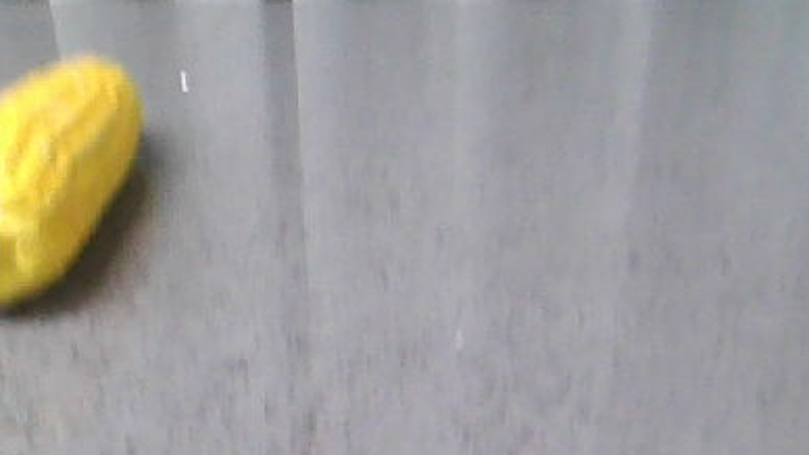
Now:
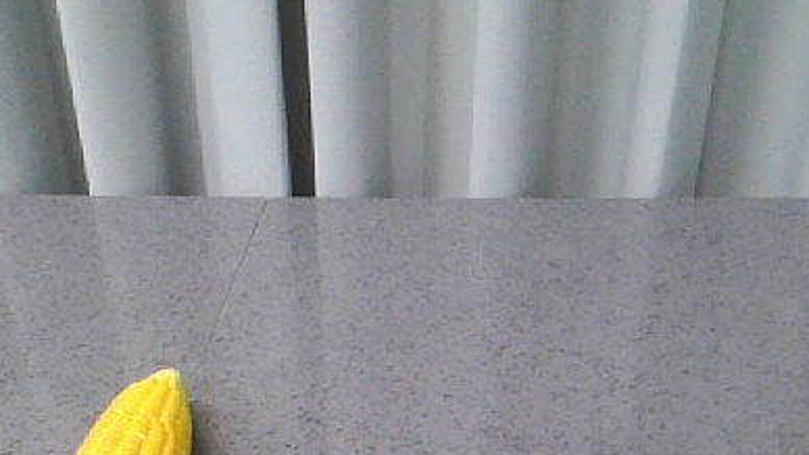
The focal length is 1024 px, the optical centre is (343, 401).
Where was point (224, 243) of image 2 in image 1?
[190, 25]
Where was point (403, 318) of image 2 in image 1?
[383, 70]
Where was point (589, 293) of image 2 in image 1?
[586, 51]
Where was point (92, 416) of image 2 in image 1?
hidden
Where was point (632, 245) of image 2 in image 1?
[633, 21]
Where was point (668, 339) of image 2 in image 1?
[674, 78]
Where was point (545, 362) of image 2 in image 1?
[539, 95]
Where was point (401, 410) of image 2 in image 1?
[379, 129]
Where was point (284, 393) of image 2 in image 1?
[250, 120]
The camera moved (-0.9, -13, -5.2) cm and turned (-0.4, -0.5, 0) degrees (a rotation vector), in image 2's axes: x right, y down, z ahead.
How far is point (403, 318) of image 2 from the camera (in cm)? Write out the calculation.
Same point in image 1: (383, 70)
Lens distortion: small
Corrected for the turn = (383, 70) rotated by (0.4, 0.5, 0) degrees = (392, 62)
Disparity in y = 62 - 318 = -256 px
Pixels from centre = 62 - 401 = -339 px
Depth = (focal length * move down - pixels from centre * move ahead) / disparity = (1024 * (-13) - (-339) * (-5.2)) / (-256) = (-13312 - 1762.8) / (-256) = -15074.8 / (-256) = 58.9 cm
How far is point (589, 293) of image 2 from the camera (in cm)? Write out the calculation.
Same point in image 1: (586, 51)
Lens distortion: small
Corrected for the turn = (586, 51) rotated by (0.4, 0.5, 0) degrees = (596, 42)
Disparity in y = 42 - 293 = -251 px
Pixels from centre = 42 - 401 = -359 px
Depth = (focal length * move down - pixels from centre * move ahead) / disparity = (1024 * (-13) - (-359) * (-5.2)) / (-251) = (-13312 - 1866.8) / (-251) = -15178.8 / (-251) = 60.5 cm
